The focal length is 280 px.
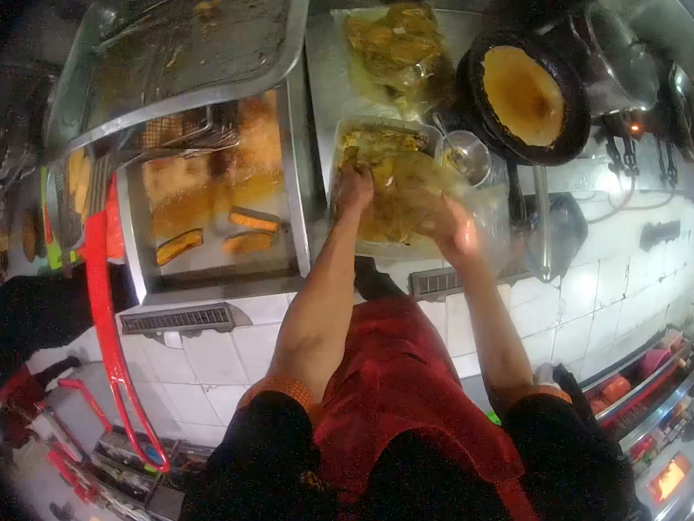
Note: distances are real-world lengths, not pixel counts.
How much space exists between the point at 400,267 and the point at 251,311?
0.803 m

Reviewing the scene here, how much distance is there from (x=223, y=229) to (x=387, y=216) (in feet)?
1.074

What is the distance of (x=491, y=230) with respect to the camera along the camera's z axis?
0.401 metres

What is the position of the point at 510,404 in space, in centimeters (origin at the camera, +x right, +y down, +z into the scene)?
(24.8, 22.6, 33.7)

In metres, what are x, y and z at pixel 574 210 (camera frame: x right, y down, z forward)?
(0.865, -0.195, 0.794)

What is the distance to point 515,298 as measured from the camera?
4.595 ft

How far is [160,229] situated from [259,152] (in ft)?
0.919

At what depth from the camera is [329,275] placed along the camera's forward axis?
1.240ft

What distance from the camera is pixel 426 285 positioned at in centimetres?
138.9

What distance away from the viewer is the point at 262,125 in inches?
18.17

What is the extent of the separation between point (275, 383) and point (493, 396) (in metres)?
0.336

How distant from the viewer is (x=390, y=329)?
57.3cm

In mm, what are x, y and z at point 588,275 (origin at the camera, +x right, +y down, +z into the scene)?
(1655, 107, 1385)

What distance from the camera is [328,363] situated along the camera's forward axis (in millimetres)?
310

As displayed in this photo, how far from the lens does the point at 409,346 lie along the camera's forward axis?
1.651 ft

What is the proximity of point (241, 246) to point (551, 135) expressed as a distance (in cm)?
67.9

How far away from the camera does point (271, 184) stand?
0.490m

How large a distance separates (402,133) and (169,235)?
1.853ft
